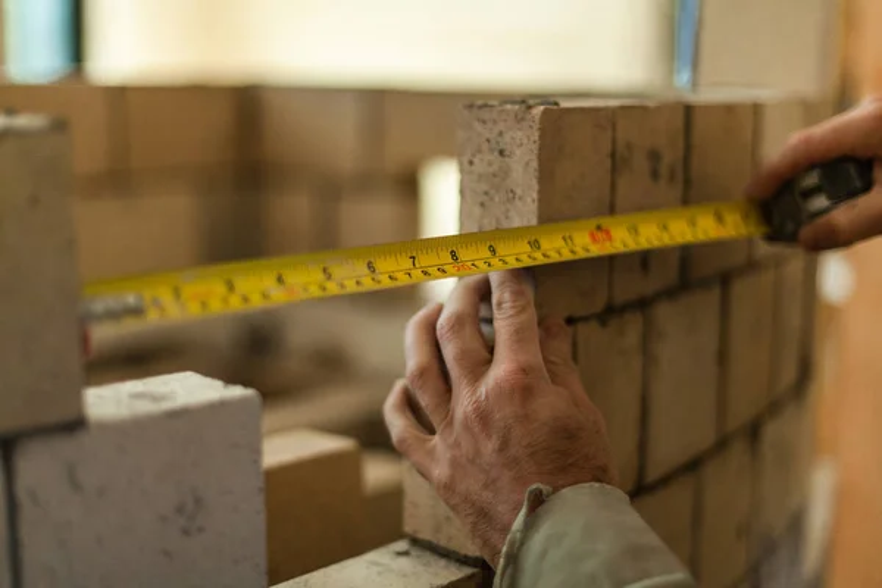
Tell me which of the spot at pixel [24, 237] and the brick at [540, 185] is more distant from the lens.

The brick at [540, 185].

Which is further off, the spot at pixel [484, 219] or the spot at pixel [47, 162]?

The spot at pixel [484, 219].

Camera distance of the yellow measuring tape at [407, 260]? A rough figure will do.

Roughly 0.97 m.

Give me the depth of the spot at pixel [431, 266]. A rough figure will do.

Roughly 0.98 m.

